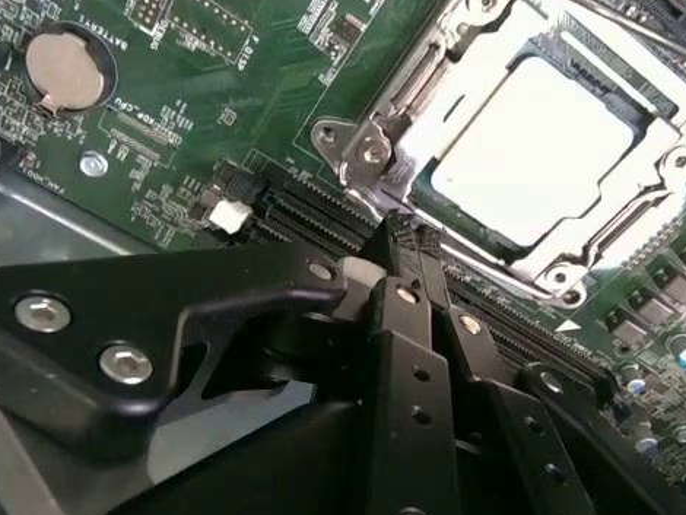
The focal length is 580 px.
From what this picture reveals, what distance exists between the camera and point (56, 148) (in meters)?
0.17

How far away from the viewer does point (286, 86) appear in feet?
0.52

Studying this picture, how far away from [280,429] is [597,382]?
0.16 m

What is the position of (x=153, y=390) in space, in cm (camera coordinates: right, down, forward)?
(-2.3, 1.6, 6.9)

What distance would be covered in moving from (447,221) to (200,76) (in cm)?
7.9

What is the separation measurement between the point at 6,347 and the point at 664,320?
0.620ft

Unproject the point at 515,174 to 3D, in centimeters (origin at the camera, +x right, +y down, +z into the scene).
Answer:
(4.7, -2.2, 15.7)

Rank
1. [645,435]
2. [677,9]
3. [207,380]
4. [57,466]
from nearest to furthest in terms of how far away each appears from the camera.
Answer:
1. [57,466]
2. [207,380]
3. [677,9]
4. [645,435]

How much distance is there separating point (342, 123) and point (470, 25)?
0.135 feet

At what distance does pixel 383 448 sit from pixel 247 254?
0.153 ft

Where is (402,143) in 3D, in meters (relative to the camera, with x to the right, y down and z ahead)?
(0.016, -0.030, 0.156)

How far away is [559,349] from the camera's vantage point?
0.19 m

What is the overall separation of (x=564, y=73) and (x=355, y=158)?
5.7 cm

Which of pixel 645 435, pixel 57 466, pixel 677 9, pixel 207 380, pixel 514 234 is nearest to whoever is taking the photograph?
pixel 57 466

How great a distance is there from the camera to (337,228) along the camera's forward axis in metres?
0.17

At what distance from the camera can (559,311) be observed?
18.9cm

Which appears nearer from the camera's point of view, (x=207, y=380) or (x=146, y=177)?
(x=207, y=380)

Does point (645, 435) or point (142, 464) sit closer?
point (142, 464)

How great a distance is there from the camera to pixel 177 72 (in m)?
0.16

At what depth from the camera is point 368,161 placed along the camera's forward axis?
0.16 meters

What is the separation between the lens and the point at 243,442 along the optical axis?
7.4cm

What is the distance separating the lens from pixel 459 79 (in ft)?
0.48

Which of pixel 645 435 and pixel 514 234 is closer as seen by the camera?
pixel 514 234
